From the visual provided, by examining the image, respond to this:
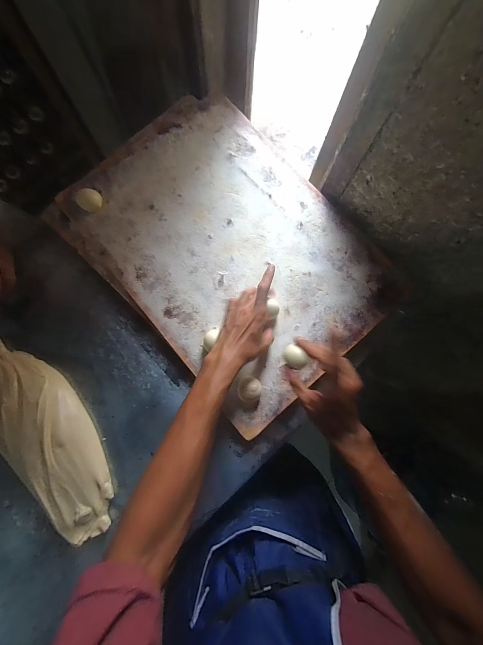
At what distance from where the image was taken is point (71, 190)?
52.2 cm

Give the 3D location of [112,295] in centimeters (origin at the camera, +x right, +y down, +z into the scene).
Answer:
(-24.6, -5.1, 48.8)

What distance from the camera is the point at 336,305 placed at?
1.595ft

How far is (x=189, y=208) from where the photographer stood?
1.699 feet

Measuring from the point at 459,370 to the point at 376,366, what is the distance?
0.298 meters

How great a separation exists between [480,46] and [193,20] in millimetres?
473

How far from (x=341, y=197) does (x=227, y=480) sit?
580mm

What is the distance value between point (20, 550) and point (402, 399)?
1.158 meters

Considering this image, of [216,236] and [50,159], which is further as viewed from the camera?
[50,159]

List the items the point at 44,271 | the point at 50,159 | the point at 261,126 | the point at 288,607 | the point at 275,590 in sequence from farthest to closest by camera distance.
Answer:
the point at 50,159 → the point at 261,126 → the point at 44,271 → the point at 275,590 → the point at 288,607

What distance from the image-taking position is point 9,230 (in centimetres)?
51.8

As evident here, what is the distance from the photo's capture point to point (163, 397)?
0.462m

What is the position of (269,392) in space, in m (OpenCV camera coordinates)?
(0.050, 0.124, 0.454)

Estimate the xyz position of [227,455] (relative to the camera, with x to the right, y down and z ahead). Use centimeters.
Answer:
(-2.5, 23.5, 45.2)

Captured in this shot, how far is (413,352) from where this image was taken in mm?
896

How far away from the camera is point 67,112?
1.225 meters

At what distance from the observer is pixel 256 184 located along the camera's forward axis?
1.756 feet

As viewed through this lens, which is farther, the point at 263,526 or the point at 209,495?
the point at 209,495

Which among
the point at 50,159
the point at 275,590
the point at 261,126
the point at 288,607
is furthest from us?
the point at 50,159

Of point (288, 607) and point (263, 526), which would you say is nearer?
point (288, 607)

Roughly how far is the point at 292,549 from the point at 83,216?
68.2 centimetres

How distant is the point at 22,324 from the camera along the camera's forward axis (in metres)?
0.483

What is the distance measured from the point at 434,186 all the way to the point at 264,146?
1.124 feet
